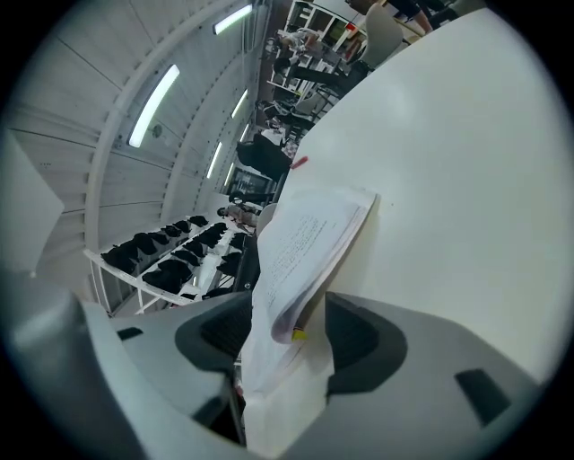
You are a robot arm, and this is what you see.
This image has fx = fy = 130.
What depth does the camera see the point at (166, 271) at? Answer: about 0.650m
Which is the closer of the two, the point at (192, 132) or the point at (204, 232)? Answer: the point at (204, 232)
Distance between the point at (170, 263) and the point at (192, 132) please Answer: about 3.134m
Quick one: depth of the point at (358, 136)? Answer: about 0.146m
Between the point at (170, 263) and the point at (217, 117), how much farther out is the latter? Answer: about 2.193m
